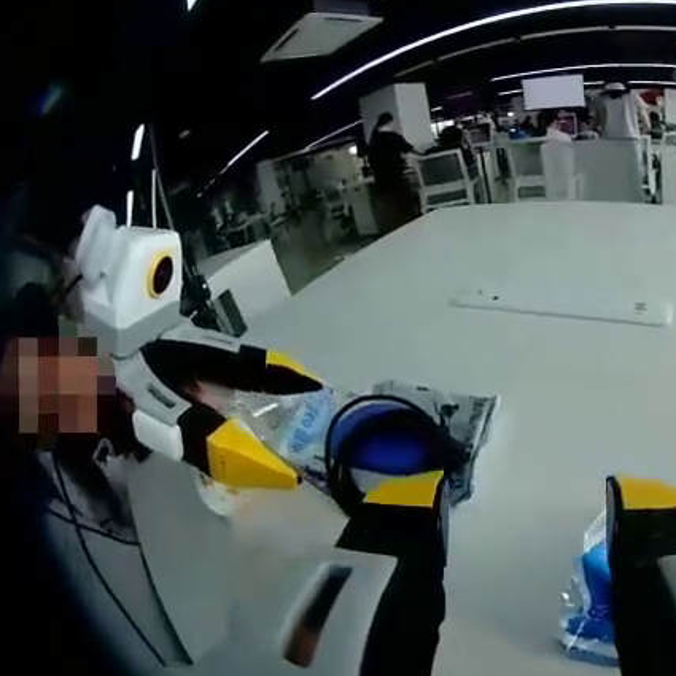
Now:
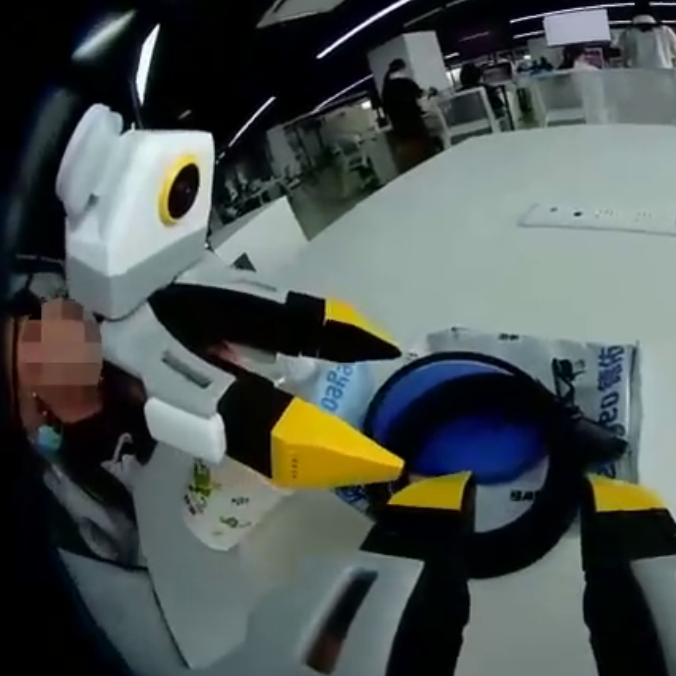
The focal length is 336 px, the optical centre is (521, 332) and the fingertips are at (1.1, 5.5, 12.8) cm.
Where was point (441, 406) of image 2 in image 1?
[369, 429]
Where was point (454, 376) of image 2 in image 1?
[382, 409]
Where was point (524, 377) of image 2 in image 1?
[423, 414]
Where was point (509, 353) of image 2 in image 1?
[419, 399]
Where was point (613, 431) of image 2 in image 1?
[465, 446]
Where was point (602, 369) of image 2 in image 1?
[473, 412]
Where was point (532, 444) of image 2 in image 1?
[422, 452]
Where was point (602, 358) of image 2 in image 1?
[475, 405]
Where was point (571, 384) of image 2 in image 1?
[449, 419]
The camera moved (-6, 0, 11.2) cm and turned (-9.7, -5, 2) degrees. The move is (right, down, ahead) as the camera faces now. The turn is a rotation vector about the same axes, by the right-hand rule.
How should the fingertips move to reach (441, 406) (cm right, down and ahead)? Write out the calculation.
Match in image 1: (369, 429)
Lens distortion: too large to triangulate
Depth ≈ 17.6 cm
Right of the camera ≈ -4.4 cm
Down from the camera ≈ 4.0 cm
From the fingertips = (right, down, depth) - fingertips = (-4.4, 4.0, 17.6) - (1.1, 5.5, 12.8) = (-5.5, -1.5, 4.8) cm
Between the fingers? no
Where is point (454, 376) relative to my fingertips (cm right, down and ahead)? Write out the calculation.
Match in image 1: (382, 409)
Lens distortion: too large to triangulate
Depth ≈ 18.1 cm
Right of the camera = (x - centre x) · depth / focal length = (454 - 521) · 18.1 / 336 = -3.6 cm
Down from the camera = (y - centre y) · depth / focal length = (376 - 332) · 18.1 / 336 = 2.4 cm
From the fingertips = (right, down, depth) - fingertips = (-3.6, 2.4, 18.1) - (1.1, 5.5, 12.8) = (-4.7, -3.1, 5.3) cm
Between the fingers? no
